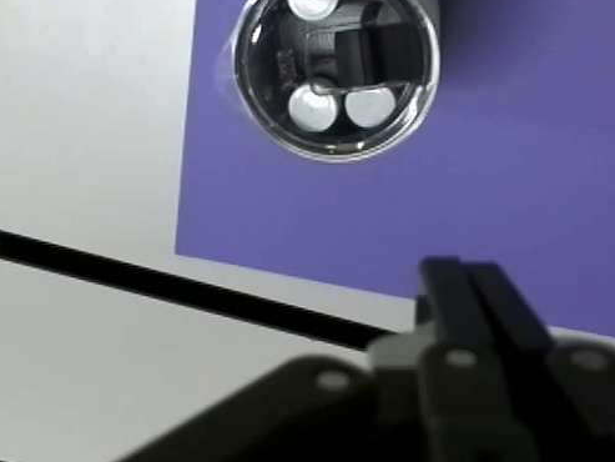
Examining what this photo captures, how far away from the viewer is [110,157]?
51.4cm

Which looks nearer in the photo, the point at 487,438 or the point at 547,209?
the point at 487,438

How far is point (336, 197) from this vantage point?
1.661ft

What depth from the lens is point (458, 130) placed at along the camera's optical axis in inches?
18.91

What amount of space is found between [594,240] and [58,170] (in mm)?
302

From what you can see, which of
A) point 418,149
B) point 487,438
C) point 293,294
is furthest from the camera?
point 293,294

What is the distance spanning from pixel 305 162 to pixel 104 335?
0.571 ft

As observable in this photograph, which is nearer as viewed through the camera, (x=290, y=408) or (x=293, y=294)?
(x=290, y=408)

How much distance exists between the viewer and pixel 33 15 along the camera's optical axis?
1.590 feet

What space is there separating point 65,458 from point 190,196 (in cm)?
21.8

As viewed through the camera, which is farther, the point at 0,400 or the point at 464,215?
the point at 0,400

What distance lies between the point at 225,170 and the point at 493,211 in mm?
149

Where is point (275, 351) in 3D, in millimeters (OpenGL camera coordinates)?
(-20, -73, -556)

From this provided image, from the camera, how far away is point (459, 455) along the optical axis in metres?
0.10

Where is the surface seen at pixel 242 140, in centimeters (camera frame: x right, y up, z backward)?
(-3.5, 4.9, -49.8)

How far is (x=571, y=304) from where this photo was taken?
0.52 meters

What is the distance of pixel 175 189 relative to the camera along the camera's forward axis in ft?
1.70

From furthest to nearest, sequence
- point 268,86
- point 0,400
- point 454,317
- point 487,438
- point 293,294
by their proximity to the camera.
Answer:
point 0,400 > point 293,294 > point 268,86 > point 454,317 > point 487,438

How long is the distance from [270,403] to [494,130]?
38.4 cm

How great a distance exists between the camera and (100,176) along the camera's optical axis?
52.0 centimetres

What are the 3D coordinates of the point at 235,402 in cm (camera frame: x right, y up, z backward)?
(-0.9, -2.2, -11.6)

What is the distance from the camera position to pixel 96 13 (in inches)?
18.90

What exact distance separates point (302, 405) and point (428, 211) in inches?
15.57
